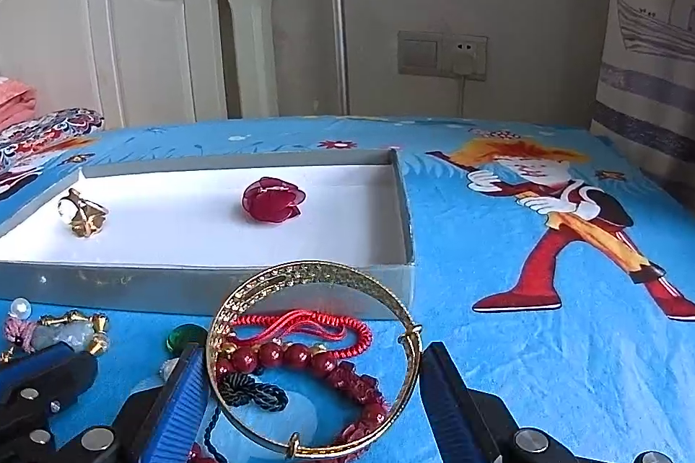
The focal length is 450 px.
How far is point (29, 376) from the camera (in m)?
0.14
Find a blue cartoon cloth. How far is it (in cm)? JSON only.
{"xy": [619, 329], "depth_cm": 18.9}
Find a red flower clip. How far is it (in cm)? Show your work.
Location: (270, 199)
Endpoints: (244, 191), (299, 210)
Size in pixels = sqrt((299 - 244)**2 + (210 - 191)**2) = 58 px
Actual size ~ 4.1 cm
Distance from the camera = focal length * actual size / size in pixels = 450 * 4.1 / 58 = 31.8 cm
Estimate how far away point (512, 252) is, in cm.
26.2
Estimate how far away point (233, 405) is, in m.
0.17
